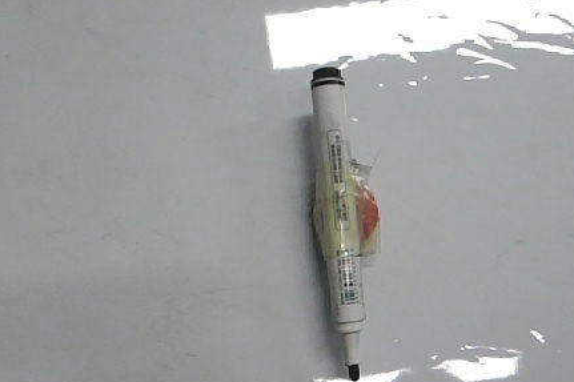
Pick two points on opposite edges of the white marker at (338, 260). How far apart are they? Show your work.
Real size ≈ 13.5 cm
Endpoints: (325, 68), (347, 372)
Size in the image = √((347 − 325)² + (372 − 68)²) = 305 px
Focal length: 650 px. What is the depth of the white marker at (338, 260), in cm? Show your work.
Distance = focal length × real size / size in the image = 650 × 13.5 / 305 = 28.8 cm
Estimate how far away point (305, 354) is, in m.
0.299
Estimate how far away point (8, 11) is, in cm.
30.8
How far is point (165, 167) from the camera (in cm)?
30.5
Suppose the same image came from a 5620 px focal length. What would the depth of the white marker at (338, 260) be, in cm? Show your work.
Distance = focal length × real size / size in the image = 5620 × 13.5 / 305 = 248.8 cm
